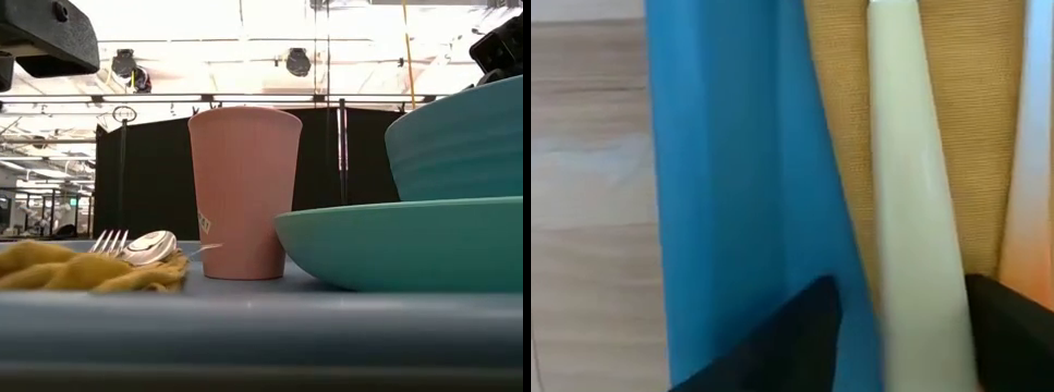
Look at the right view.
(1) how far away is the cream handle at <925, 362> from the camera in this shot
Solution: roughly 9 centimetres
